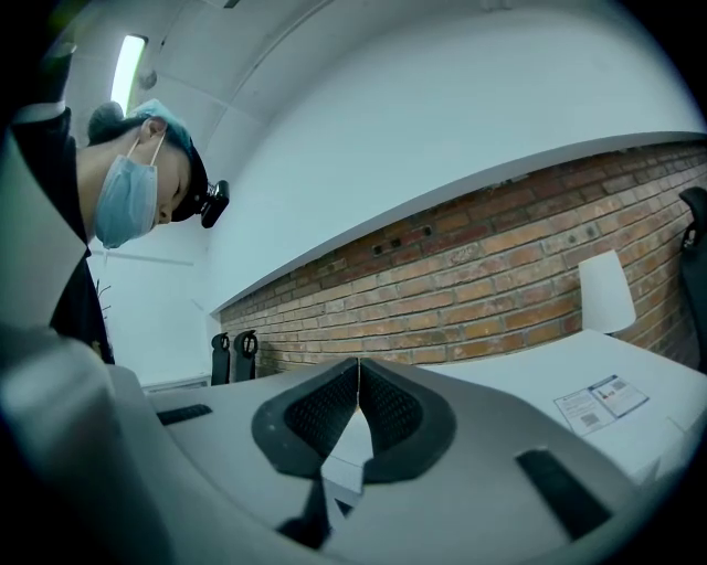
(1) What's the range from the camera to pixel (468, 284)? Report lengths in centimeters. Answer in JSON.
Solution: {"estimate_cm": 45.3}
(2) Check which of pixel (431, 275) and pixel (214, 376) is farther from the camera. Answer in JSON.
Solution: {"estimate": "pixel (214, 376)"}
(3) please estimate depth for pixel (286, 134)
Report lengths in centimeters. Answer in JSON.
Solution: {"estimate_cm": 90.0}
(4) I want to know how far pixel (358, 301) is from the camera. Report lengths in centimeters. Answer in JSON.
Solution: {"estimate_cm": 66.6}
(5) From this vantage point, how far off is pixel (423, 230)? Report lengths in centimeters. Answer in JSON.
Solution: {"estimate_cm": 54.0}
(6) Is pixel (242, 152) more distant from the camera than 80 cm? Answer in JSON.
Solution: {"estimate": true}
